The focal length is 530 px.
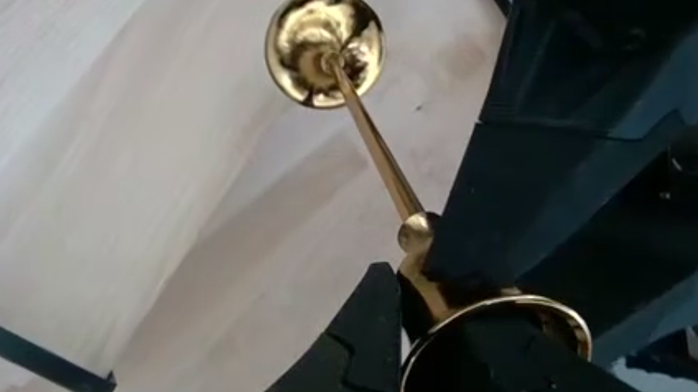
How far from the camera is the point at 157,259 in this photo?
30.9 centimetres

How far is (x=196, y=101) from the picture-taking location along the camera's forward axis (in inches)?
13.12

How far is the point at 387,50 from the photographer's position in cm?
58.0

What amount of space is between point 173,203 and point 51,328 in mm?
91

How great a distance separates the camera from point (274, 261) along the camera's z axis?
1.610 feet

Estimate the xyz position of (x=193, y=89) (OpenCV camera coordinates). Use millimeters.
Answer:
(-97, -66, 334)

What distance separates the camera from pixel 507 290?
3.36 inches

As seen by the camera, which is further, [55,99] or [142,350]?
[142,350]

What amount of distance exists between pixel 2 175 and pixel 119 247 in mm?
69

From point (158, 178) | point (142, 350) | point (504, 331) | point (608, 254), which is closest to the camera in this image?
point (504, 331)

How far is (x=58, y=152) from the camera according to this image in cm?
29.5

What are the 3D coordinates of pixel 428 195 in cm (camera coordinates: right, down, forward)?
(8.6, -0.1, 57.5)

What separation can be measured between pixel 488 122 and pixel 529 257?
0.030 metres

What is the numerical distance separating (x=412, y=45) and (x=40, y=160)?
41.5 cm

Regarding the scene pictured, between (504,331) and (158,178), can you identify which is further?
(158,178)

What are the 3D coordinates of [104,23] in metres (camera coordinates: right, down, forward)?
(-0.145, -0.102, 0.316)

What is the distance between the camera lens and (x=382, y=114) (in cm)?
56.5

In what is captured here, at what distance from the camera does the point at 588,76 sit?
0.100m

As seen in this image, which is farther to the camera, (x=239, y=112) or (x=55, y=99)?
(x=239, y=112)

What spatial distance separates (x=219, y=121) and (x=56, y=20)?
106 mm

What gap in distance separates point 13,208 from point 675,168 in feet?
0.980

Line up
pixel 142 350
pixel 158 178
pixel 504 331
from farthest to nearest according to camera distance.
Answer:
pixel 142 350
pixel 158 178
pixel 504 331

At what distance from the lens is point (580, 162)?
3.55 inches
